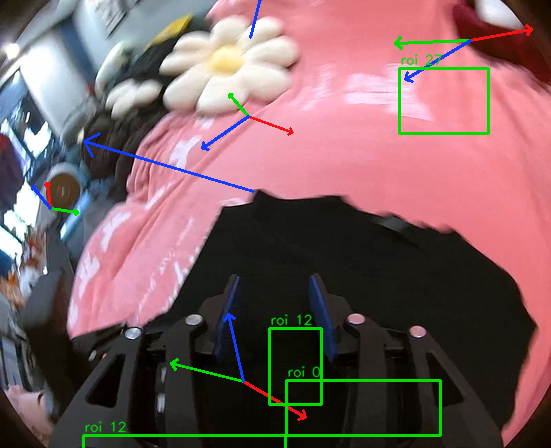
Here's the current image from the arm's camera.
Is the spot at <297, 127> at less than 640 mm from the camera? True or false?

true

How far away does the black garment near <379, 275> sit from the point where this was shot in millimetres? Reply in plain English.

In camera coordinates, the black garment near <379, 275> has a depth of 157 mm.

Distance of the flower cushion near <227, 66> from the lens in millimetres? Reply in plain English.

From the viewpoint of this photo, the flower cushion near <227, 66> is 581 mm away.

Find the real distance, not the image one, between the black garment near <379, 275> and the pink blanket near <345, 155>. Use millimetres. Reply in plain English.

In the real scene, the black garment near <379, 275> and the pink blanket near <345, 155> are separated by 194 mm, point to point.

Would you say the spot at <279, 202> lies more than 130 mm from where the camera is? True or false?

true

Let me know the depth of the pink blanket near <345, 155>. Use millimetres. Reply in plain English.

The photo places the pink blanket near <345, 155> at a depth of 288 mm.

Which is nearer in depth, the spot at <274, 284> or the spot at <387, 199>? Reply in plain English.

Between the spot at <387, 199> and the spot at <274, 284>, the nearer to the camera turns out to be the spot at <274, 284>.

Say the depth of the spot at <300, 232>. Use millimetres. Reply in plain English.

Seen from the camera, the spot at <300, 232> lies at a depth of 204 mm.

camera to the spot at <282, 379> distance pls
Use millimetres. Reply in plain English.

From where the picture was taken, the spot at <282, 379> is about 112 mm away.

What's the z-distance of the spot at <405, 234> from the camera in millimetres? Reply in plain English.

Judging by eye, the spot at <405, 234> is 169 mm from the camera.

